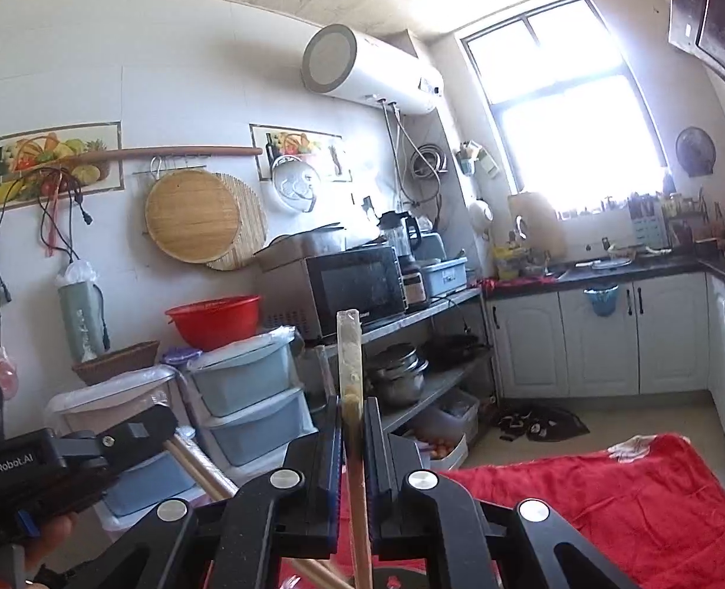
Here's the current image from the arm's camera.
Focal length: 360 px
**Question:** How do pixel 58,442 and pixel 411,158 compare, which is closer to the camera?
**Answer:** pixel 58,442

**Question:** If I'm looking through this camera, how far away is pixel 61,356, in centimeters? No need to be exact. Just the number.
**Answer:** 82

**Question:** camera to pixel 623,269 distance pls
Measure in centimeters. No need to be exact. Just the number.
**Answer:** 144

